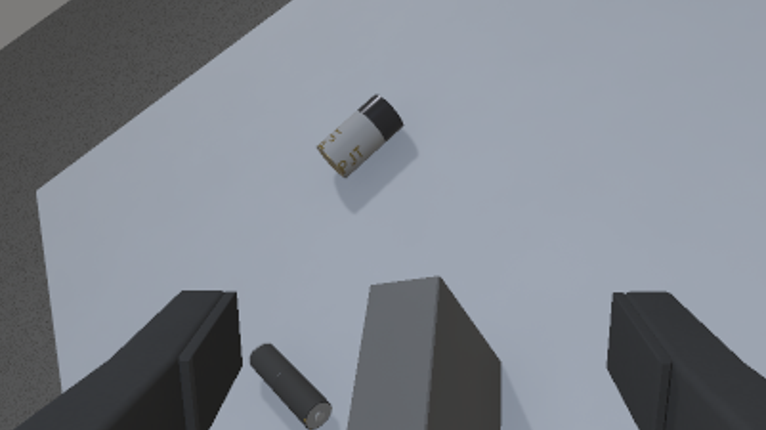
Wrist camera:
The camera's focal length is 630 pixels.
> Which way and how far, horizontally and vertically, to line the fingers up with the box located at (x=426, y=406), in cm?
right 0.2 / down 8.3
> What's the planar correction from the current tool axis to the battery located at (x=291, y=387), in cm?
left 7.5 / down 14.5
> Is the tool tip left of the battery located at (x=360, y=136)? Write 1 for yes and 0 for no.
0
> Forward gap along the gripper's pointing direction between gripper tips and the box, in cm?
9.7
> From the wrist camera view, how far is the spot at (x=470, y=283) from the fingertips, in cm?
25.8
> Tell me how far into the scene the battery located at (x=291, y=387) sits, measured from the camera. Answer in cm.
36.5
